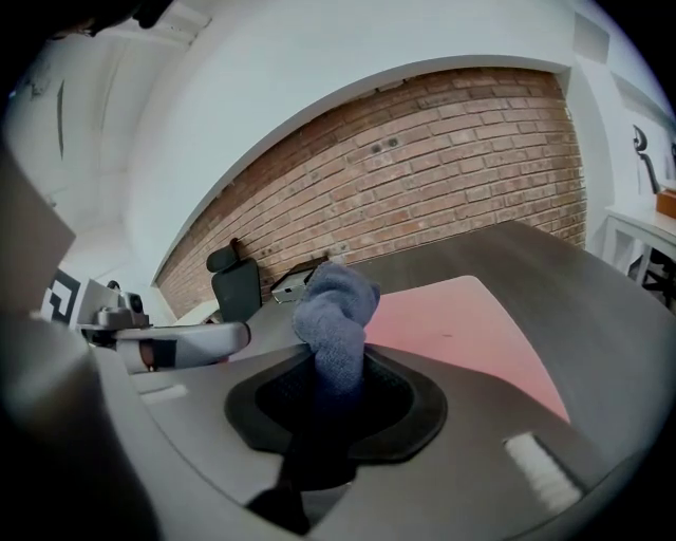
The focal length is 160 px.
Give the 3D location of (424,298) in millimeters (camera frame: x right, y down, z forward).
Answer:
(209, 79, 357)

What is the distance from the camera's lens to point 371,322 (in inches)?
14.19

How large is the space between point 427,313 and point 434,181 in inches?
20.78

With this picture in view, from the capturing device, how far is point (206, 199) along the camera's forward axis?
2.513 ft

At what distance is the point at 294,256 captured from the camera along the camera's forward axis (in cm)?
87.1

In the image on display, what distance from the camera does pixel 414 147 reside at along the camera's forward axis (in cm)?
50.2

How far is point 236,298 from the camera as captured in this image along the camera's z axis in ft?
3.049

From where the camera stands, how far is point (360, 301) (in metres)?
0.109

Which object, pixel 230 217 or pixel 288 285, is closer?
pixel 288 285

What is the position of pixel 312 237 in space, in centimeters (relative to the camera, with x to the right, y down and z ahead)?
(-13.2, -14.8, 79.2)

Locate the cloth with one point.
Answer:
(336, 313)

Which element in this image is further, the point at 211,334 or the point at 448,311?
the point at 448,311

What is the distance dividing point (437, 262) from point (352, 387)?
0.514 m

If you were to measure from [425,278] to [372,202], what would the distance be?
1.279 feet

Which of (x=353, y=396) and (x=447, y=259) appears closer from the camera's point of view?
(x=353, y=396)

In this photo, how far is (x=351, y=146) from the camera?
567 millimetres

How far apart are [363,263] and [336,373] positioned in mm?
662

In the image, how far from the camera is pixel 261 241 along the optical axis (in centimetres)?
89.9
